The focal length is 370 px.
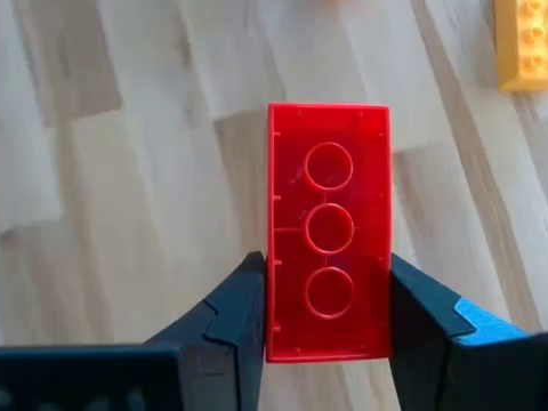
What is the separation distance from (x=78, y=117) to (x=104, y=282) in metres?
0.090

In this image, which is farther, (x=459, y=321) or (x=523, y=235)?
(x=523, y=235)

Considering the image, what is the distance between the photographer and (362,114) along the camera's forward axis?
0.306 ft

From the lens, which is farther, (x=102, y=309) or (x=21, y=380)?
(x=102, y=309)

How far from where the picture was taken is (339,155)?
9.3 centimetres

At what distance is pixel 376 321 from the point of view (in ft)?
0.294

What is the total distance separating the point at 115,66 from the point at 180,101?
0.040 metres

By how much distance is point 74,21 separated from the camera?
20.7 centimetres

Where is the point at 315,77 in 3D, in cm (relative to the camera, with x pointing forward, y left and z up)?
(21.3, -2.4, 7.4)

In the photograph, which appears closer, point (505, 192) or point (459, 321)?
point (459, 321)

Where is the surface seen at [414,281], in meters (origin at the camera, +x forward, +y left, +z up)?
(0.085, -0.033, -0.018)

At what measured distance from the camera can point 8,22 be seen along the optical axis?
0.670 ft

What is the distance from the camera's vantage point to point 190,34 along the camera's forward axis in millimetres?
211

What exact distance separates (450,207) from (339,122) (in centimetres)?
14.8

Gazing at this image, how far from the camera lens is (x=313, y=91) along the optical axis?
21.2 cm

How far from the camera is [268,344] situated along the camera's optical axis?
8.8cm

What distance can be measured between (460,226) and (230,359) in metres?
0.190

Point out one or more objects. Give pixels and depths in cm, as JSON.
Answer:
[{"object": "red held block", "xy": [329, 262], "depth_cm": 9.1}]
